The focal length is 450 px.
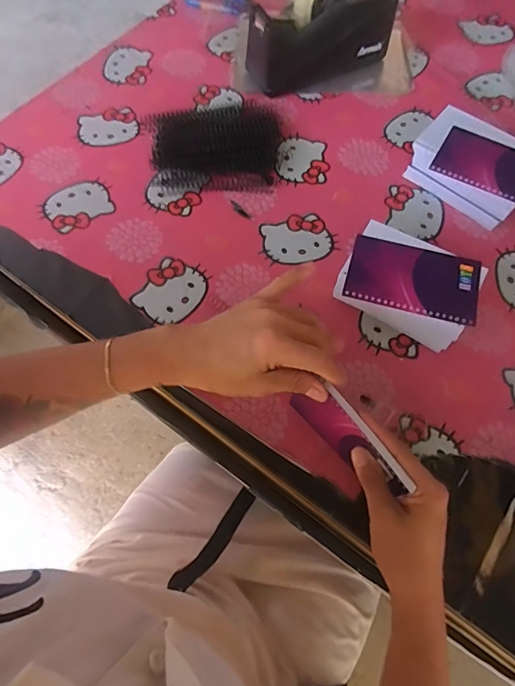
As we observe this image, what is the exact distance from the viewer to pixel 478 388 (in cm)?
46.6

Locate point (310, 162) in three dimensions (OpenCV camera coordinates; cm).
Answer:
(7.1, -24.1, 60.3)

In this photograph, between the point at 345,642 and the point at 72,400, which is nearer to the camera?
the point at 72,400

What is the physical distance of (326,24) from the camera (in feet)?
2.00

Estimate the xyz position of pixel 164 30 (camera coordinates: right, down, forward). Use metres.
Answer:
(-0.149, -0.500, 0.732)

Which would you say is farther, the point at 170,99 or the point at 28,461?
the point at 28,461

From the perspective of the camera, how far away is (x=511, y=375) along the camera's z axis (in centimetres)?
47.0

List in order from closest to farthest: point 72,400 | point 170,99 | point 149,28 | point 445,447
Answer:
point 72,400, point 445,447, point 170,99, point 149,28

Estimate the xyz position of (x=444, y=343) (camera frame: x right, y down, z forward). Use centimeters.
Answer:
(18.8, 0.0, 44.8)

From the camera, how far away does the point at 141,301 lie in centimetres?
51.3

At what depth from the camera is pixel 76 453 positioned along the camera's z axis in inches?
52.40

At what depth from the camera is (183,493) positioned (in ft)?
1.97

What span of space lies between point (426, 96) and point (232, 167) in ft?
1.03

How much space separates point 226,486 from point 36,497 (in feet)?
3.06

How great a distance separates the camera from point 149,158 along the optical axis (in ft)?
1.97

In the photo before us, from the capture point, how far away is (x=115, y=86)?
2.239 feet

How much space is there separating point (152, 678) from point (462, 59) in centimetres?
86.5

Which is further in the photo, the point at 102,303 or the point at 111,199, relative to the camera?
the point at 111,199

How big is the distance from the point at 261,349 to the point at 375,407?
0.18 metres

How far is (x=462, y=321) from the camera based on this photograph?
0.43 metres

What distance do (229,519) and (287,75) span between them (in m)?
0.61

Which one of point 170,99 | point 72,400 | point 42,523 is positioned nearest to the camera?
point 72,400

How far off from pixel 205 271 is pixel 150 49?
42.9 centimetres
